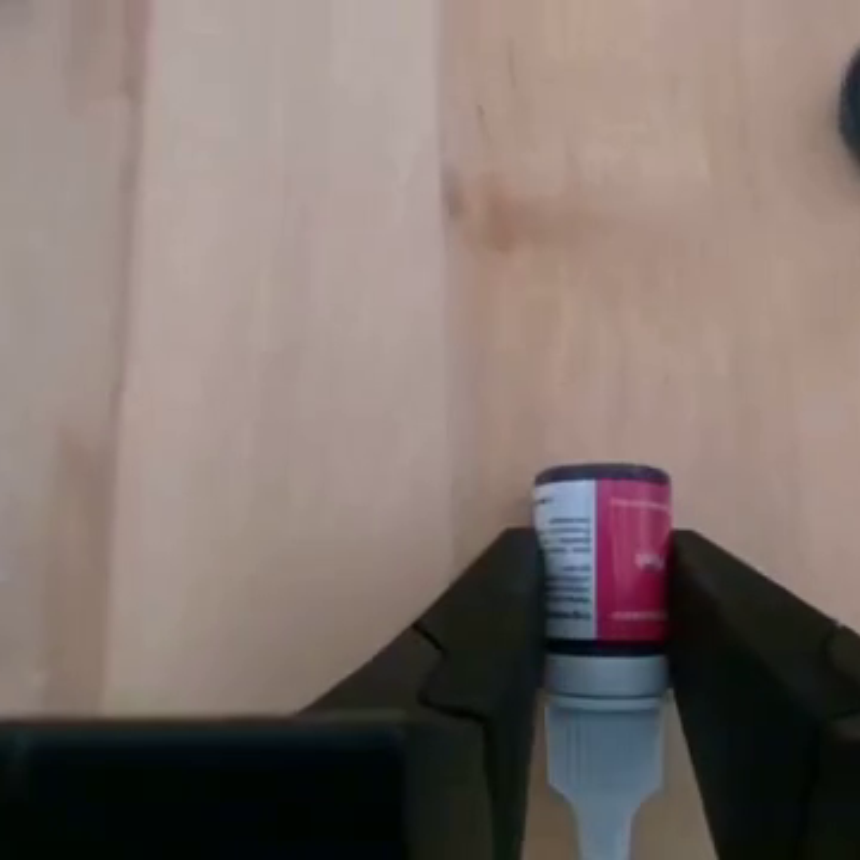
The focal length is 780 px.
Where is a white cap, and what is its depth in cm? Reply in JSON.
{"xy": [603, 729], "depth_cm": 9.0}
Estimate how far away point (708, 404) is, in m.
0.116
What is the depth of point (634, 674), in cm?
9.0
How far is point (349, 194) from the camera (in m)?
0.114
